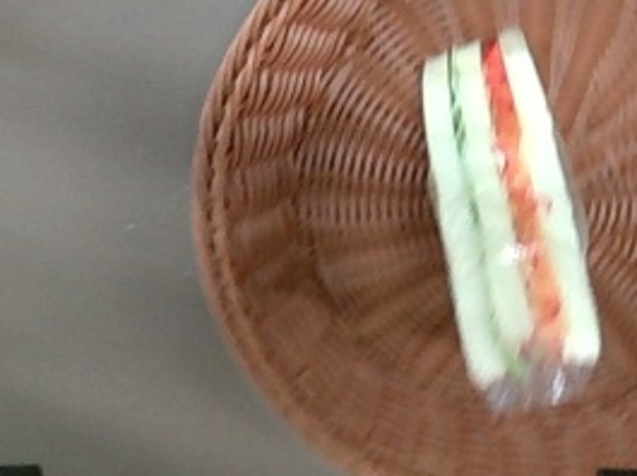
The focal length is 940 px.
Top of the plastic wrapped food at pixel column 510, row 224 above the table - 13.3 cm
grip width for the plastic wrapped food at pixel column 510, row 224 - 5.2 cm
